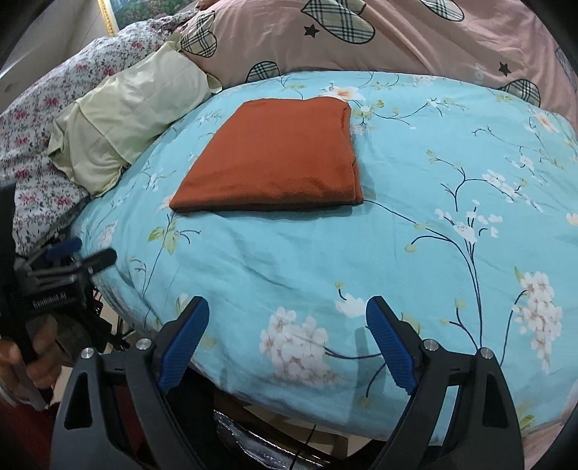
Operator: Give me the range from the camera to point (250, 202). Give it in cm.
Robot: The depth is 24.2 centimetres.
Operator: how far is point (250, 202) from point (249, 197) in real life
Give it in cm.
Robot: About 0.6 centimetres, straight-line.
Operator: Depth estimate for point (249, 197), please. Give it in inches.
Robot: 9.4 inches, roughly.
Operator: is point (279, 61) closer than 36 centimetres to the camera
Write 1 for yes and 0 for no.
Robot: 0
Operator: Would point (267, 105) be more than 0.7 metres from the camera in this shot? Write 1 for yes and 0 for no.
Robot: 0
